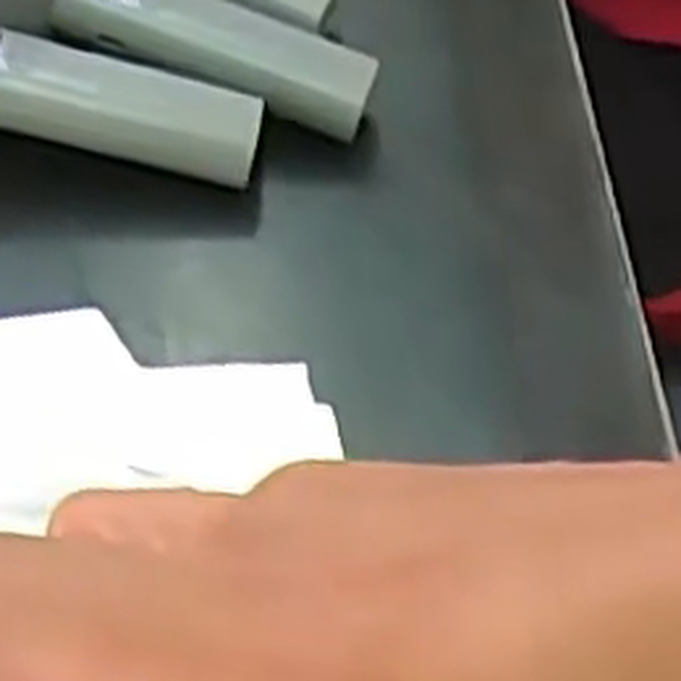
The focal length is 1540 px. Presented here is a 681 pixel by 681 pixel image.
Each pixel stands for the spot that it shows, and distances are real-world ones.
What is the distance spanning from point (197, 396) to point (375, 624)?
0.983 ft

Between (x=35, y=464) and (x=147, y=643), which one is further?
(x=35, y=464)

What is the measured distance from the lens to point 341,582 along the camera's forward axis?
0.485 ft

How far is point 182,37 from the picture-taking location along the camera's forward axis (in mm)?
519

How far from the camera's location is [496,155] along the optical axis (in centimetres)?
52.1

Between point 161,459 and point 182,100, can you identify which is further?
point 182,100

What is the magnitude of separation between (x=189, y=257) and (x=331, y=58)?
0.282ft

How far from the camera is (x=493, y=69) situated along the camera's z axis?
55.2cm

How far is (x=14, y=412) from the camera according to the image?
427mm

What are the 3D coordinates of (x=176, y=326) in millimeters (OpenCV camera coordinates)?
(-49, -4, 467)

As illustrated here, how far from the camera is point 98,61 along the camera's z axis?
1.643 ft

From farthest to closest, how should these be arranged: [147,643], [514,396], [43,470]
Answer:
[514,396]
[43,470]
[147,643]

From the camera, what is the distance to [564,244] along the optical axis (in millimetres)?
499

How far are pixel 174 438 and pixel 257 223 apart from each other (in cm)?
10.9

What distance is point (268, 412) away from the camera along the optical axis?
436 millimetres

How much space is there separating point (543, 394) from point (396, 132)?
114 millimetres

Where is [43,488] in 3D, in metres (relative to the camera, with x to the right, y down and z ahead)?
(-0.080, 0.040, 0.414)

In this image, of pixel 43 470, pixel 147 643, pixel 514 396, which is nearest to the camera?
pixel 147 643

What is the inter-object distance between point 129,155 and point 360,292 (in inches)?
3.37

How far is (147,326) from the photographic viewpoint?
1.511 feet

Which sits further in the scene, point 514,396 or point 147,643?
point 514,396

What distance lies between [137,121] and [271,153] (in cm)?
4.6

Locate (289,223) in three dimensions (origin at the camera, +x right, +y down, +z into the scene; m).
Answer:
(-0.017, -0.038, 0.511)
